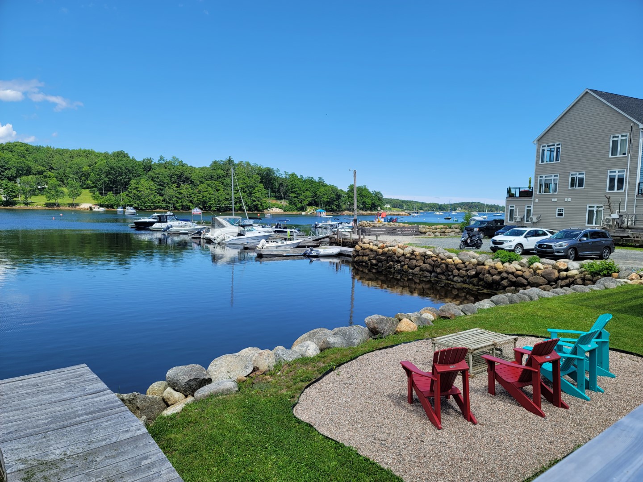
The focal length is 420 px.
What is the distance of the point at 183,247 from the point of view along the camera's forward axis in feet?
155

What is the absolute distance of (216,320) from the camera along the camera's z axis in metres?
17.0

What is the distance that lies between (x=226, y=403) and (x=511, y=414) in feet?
14.0

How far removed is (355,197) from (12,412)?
44.6 metres

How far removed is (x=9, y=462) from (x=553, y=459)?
5674 mm

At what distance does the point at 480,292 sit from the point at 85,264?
27.6 meters

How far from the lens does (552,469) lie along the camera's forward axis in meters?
1.40

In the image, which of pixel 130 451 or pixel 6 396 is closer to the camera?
pixel 130 451

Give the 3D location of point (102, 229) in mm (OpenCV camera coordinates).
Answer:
(-34574, -1797, 66000)

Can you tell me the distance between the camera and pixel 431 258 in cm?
2847

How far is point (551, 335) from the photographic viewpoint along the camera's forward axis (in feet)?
27.7

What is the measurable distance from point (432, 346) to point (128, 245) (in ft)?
143

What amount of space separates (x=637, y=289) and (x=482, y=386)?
11.3 metres

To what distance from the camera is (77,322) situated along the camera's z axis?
54.7ft

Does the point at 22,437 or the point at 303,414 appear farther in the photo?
the point at 303,414

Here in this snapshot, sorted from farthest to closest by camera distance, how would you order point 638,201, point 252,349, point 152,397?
point 638,201 → point 252,349 → point 152,397

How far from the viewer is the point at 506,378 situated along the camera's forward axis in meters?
6.31

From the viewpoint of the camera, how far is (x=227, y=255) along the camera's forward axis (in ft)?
133

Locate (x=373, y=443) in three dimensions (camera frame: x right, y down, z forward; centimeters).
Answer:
(65, 252, 521)

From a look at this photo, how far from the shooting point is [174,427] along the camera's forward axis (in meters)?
5.95

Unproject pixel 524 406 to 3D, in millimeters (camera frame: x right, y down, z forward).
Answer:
(2942, 2404, 6074)

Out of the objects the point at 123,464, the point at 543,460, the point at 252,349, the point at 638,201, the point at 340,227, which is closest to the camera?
the point at 123,464

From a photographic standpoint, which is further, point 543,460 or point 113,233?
point 113,233
